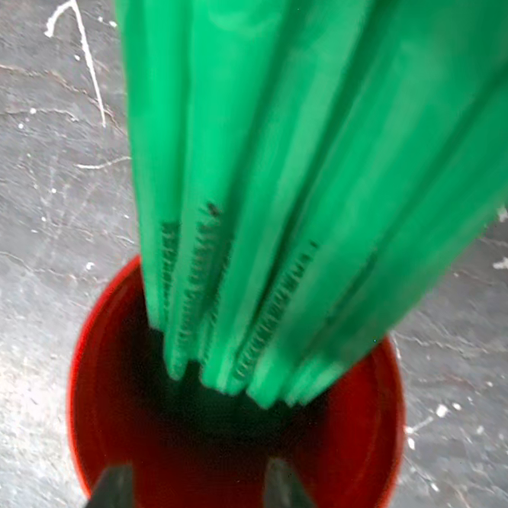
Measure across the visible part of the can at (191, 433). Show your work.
Physical size ~ 9.1 cm
Edge pixels: (67, 393), (389, 498)
Size in pixels = sqrt((389 - 67)**2 + (498 - 393)**2) = 339 px
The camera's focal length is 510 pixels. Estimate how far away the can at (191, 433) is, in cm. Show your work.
Depth = focal length * physical size / size in pixels = 510 * 9.1 / 339 = 13.7 cm
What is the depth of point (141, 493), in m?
0.157
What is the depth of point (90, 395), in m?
0.150
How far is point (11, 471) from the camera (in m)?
0.257
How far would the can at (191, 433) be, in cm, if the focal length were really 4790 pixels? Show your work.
Depth = focal length * physical size / size in pixels = 4790 * 9.1 / 339 = 128.6 cm
